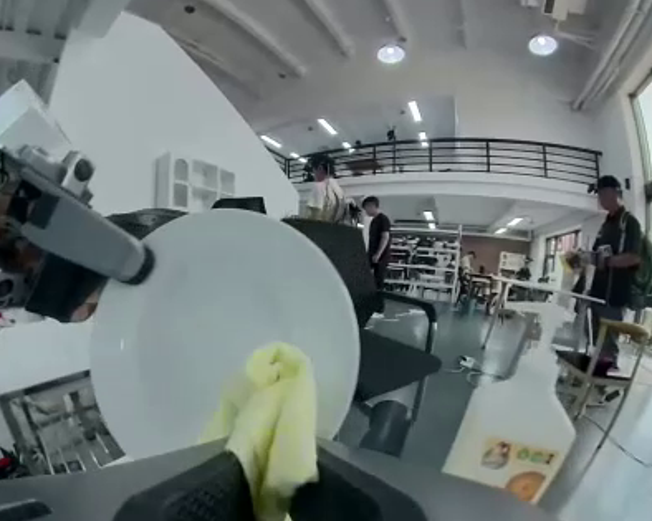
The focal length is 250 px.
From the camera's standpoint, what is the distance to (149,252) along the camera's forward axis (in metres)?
0.12

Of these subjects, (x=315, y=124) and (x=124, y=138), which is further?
(x=315, y=124)

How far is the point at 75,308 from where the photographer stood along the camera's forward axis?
117 millimetres

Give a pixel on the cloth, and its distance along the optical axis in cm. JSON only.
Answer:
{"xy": [272, 427], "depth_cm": 7.8}

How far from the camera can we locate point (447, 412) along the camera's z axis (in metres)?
1.23

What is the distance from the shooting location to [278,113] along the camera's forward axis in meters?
6.38

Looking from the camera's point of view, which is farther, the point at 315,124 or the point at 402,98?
the point at 315,124

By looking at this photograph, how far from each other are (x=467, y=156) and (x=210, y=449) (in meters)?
6.29

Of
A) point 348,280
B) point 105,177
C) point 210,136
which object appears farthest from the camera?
point 210,136

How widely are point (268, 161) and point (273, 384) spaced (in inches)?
163.27

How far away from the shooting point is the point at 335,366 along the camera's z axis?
0.10m

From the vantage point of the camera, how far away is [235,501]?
55 mm

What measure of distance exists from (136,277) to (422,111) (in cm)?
708.7

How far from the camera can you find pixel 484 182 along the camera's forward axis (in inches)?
189.30

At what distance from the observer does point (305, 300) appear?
0.383 feet

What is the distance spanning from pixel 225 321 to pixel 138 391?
73 millimetres

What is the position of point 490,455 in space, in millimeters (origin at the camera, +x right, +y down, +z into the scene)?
(151, 155, 158)

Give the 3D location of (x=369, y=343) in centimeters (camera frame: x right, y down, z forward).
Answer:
(19.8, 35.2, 104.7)
